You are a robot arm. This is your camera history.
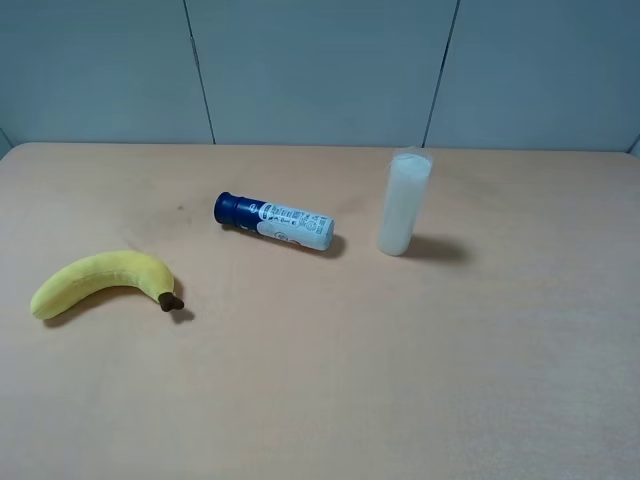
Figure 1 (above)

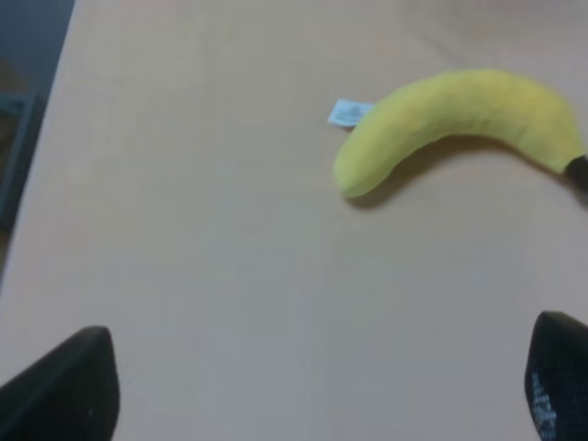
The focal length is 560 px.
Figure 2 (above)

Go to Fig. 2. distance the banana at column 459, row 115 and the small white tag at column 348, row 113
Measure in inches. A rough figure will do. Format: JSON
{"value_in": 3}

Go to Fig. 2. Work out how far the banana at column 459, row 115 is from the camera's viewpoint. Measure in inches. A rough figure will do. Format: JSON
{"value_in": 15}

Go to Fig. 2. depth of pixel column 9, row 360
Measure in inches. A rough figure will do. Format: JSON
{"value_in": 15}

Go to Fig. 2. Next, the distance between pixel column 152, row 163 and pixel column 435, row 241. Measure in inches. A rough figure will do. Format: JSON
{"value_in": 9}

